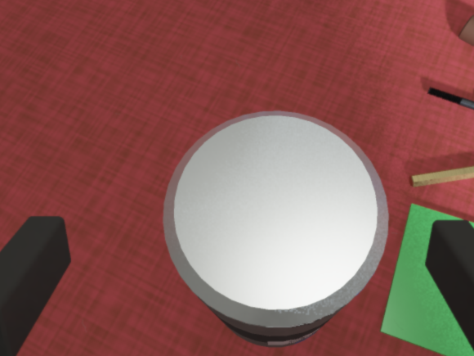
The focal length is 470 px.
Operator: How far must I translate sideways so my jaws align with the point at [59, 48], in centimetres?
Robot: left by 12.7cm
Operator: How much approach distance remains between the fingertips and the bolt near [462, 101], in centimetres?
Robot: approx. 18.1cm
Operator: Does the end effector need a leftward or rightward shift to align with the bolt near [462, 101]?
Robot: right
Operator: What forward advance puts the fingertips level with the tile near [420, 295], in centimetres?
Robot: approx. 10.3cm
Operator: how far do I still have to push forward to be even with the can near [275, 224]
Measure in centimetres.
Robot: approx. 2.7cm
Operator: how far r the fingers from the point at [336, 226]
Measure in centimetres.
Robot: approx. 3.7cm
